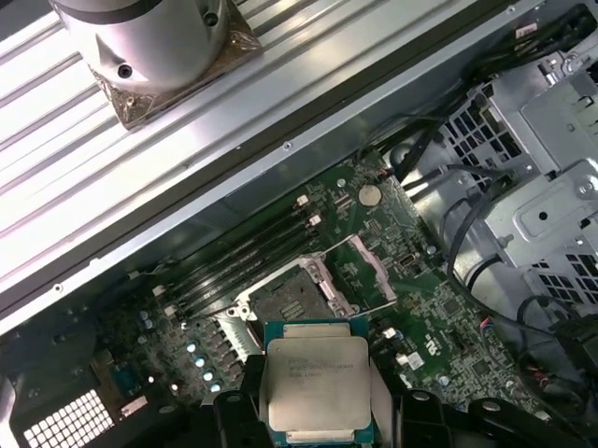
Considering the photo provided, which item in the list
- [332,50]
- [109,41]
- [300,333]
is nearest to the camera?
[300,333]

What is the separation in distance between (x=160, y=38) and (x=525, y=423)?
1.113 feet

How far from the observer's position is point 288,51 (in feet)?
1.23

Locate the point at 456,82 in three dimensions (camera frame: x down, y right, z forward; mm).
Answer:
(-126, 138, 317)

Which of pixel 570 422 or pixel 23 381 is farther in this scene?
pixel 570 422

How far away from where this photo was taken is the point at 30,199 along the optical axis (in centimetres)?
36.7

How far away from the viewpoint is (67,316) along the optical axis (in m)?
0.27

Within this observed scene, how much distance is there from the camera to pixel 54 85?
37.7 cm

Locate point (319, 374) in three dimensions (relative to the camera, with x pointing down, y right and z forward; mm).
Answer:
(61, 9, 153)

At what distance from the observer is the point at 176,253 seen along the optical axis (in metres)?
0.33

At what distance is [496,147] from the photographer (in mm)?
285

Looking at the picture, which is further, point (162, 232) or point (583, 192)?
point (583, 192)

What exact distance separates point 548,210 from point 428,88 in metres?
0.12

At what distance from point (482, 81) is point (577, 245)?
0.450 ft

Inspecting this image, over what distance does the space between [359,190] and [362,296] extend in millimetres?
95

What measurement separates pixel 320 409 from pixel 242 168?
118mm

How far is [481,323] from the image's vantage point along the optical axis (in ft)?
1.02

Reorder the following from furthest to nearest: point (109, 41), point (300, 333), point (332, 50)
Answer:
point (332, 50), point (109, 41), point (300, 333)

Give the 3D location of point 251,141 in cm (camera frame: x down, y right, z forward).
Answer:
(-4.4, -2.3, 18.9)

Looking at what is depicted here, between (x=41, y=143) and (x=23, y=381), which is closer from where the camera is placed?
(x=23, y=381)

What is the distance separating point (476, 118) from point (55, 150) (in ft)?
1.29

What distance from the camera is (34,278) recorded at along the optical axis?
0.611 feet

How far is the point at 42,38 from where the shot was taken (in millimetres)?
381
